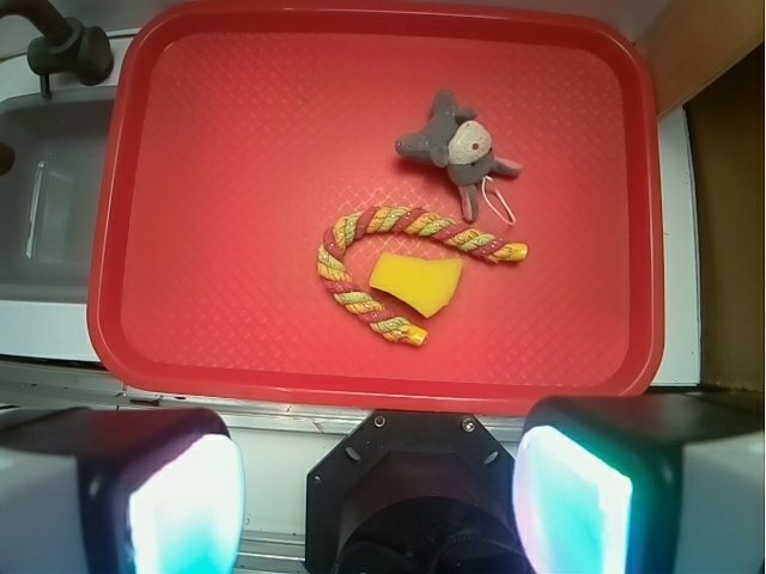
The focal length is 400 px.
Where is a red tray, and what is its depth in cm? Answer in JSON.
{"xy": [238, 179], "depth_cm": 30.0}
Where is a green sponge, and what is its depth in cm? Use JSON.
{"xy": [414, 282], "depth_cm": 28.2}
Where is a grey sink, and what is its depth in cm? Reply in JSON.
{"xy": [48, 203], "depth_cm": 31.5}
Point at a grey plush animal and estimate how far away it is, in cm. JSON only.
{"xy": [460, 150], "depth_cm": 27.0}
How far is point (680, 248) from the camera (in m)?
0.296
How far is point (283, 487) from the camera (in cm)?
28.9
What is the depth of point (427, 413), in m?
0.274
